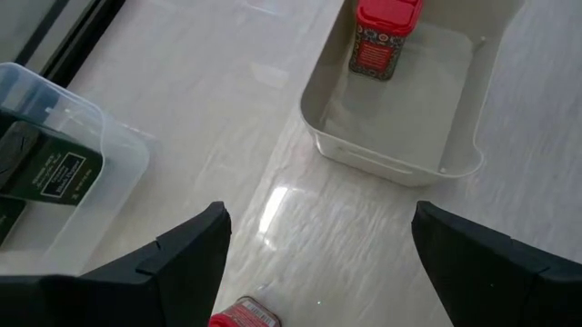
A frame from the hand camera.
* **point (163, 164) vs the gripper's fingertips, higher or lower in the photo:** higher
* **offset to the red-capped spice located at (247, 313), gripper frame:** 1.8 inches to the left / 5.0 inches down / 3.0 inches forward
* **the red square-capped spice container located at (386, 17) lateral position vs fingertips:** 2.5 inches to the right
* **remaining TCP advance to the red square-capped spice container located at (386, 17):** 6.3 inches
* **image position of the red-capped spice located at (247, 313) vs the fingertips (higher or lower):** lower
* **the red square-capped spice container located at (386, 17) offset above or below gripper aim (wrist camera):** 3.4 inches up
